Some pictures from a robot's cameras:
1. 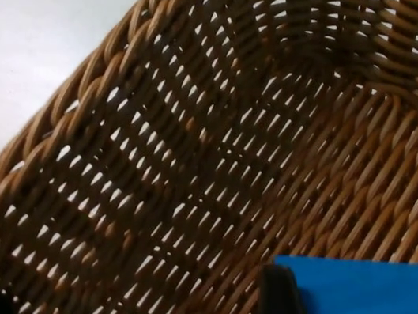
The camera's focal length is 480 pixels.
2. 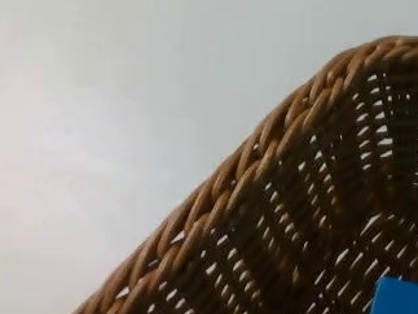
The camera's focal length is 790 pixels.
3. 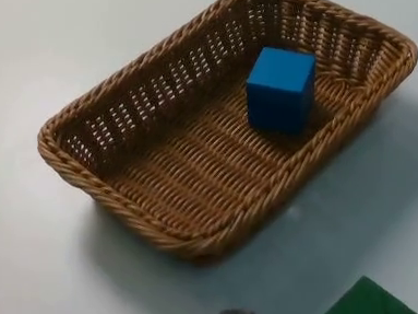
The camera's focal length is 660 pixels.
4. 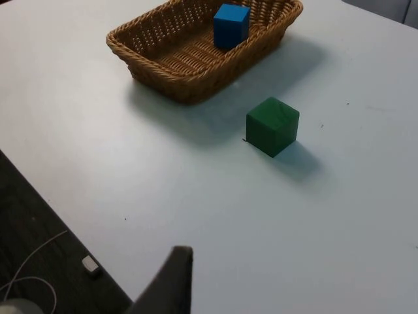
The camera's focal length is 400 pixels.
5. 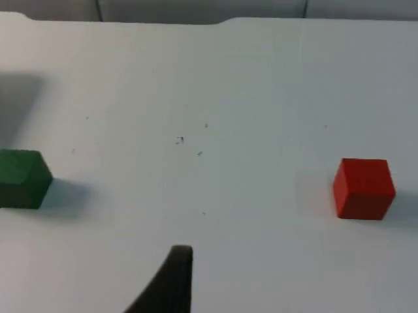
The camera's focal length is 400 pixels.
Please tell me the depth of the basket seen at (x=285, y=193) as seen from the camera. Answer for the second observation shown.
11.5 inches

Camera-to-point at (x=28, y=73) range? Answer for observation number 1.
15.6 inches

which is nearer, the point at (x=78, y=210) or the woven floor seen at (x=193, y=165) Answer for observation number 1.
the point at (x=78, y=210)

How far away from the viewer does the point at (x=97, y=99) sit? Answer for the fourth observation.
24.5 inches

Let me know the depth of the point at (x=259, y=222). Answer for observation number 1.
8.2 inches

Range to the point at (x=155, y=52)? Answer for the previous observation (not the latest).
27.0 inches

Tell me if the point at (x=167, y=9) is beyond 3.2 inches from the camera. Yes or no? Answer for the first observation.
yes

